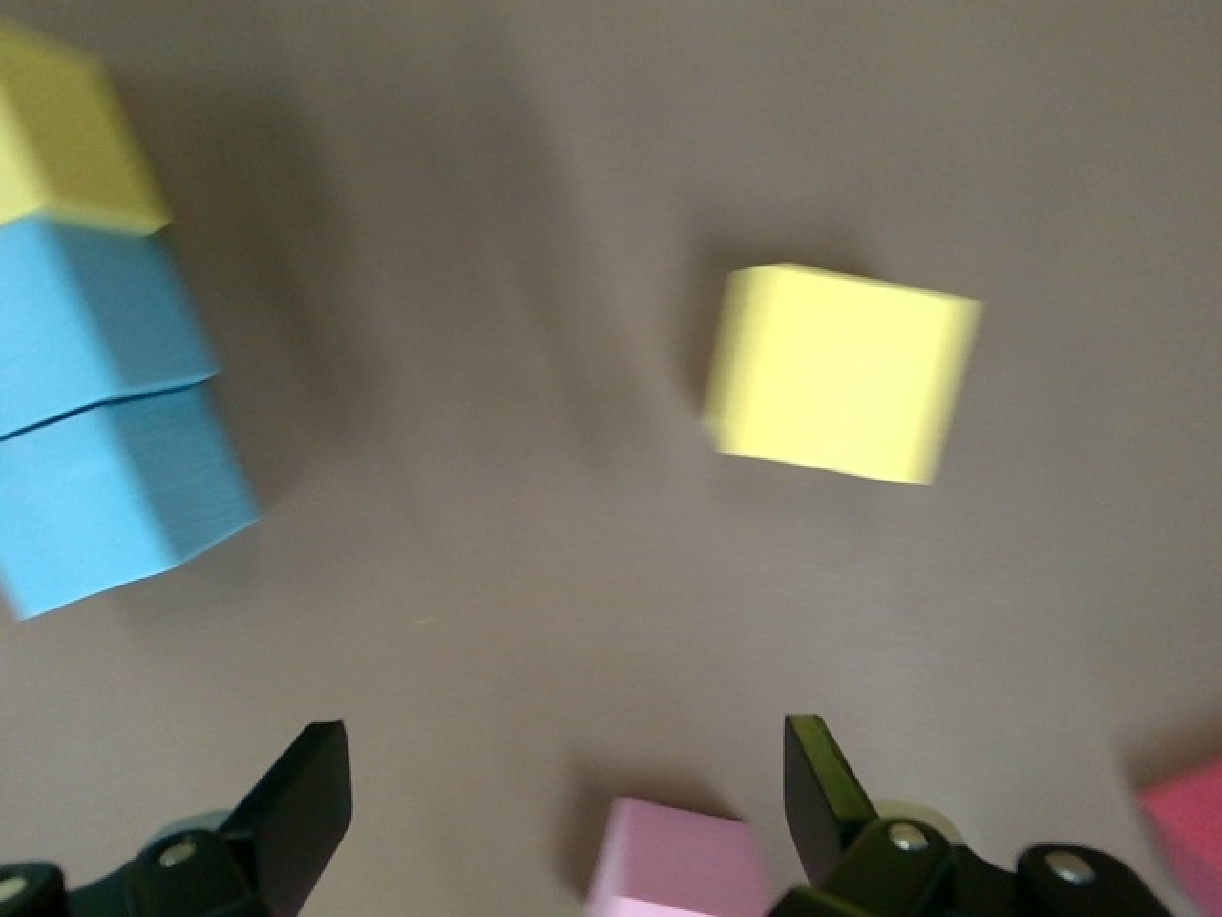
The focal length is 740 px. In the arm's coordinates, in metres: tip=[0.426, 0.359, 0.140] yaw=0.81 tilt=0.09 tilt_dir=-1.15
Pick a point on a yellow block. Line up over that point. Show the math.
Yellow block: pixel (837, 367)
Spot straight below the gripper: (597, 536)
Error right in the image ≈ 0.079 m
Error up in the image ≈ 0.074 m
Image right, in the arm's axes = (cos(yaw), sin(yaw)) = (cos(0.81), sin(0.81)) = (0.689, 0.724)
Image up, in the arm's axes = (-sin(yaw), cos(yaw)) = (-0.724, 0.689)
Move = error right × image right + error up × image up = 0.079 × (0.689, 0.724) + 0.074 × (-0.724, 0.689) = (0.001, 0.108) m
Goal = tip + move = (0.426, 0.359) + (0.001, 0.108) = (0.427, 0.467) m
Distance to move = √(0.001² + 0.108²) = 0.108 m
Lined up before moving (within 0.02 m)? 0.108 ≥ 0.02, so no
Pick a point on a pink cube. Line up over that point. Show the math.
Pink cube: pixel (669, 860)
Spot straight below the gripper: (597, 536)
Error right in the image ≈ 0.029 m
Error up in the image ≈ -0.123 m
Image right, in the arm's axes = (cos(yaw), sin(yaw)) = (cos(0.81), sin(0.81)) = (0.689, 0.724)
Image up, in the arm's axes = (-sin(yaw), cos(yaw)) = (-0.724, 0.689)
Move = error right × image right + error up × image up = 0.029 × (0.689, 0.724) + (-0.123) × (-0.724, 0.689) = (0.109, -0.064) m
Goal = tip + move = (0.426, 0.359) + (0.109, -0.064) = (0.535, 0.295) m
Distance to move = √(0.109² + (-0.064)²) = 0.126 m
Lined up before moving (within 0.02 m)? 0.126 ≥ 0.02, so no
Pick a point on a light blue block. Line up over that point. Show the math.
Light blue block: pixel (117, 491)
Spot straight below the gripper: (597, 536)
Error right in the image ≈ -0.158 m
Error up in the image ≈ 0.034 m
Image right, in the arm's axes = (cos(yaw), sin(yaw)) = (cos(0.81), sin(0.81)) = (0.689, 0.724)
Image up, in the arm's axes = (-sin(yaw), cos(yaw)) = (-0.724, 0.689)
Move = error right × image right + error up × image up = -0.158 × (0.689, 0.724) + 0.034 × (-0.724, 0.689) = (-0.133, -0.091) m
Goal = tip + move = (0.426, 0.359) + (-0.133, -0.091) = (0.293, 0.268) m
Distance to move = √((-0.133)² + (-0.091)²) = 0.161 m
Lined up before moving (within 0.02 m)? 0.161 ≥ 0.02, so no
